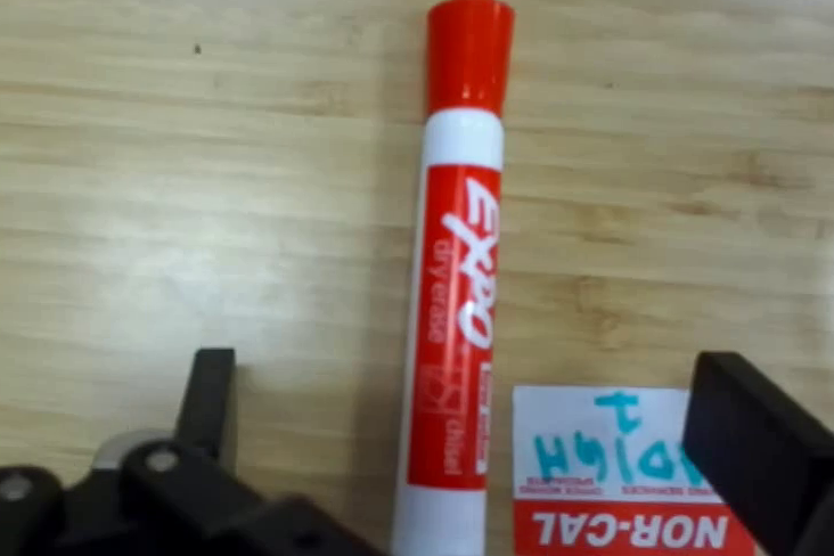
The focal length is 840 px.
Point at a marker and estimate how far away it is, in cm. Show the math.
Pixel: (440, 512)
Edges: (412, 274), (494, 278)
Size in the image = √((494 − 412)² + (278 − 274)²) = 82 px
Actual size ≈ 1.6 cm
Distance = focal length × actual size / size in the image = 840 × 1.6 / 82 = 16.4 cm
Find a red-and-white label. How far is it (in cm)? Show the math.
Pixel: (460, 215)
Edges: (447, 488), (461, 166)
Size in the image = √((461 − 447)² + (488 − 166)²) = 322 px
Actual size ≈ 6.1 cm
Distance = focal length × actual size / size in the image = 840 × 6.1 / 322 = 15.9 cm
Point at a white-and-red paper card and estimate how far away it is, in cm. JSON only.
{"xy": [616, 504], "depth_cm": 17.4}
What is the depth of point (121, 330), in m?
0.177
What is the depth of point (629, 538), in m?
0.173
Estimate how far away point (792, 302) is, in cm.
17.8
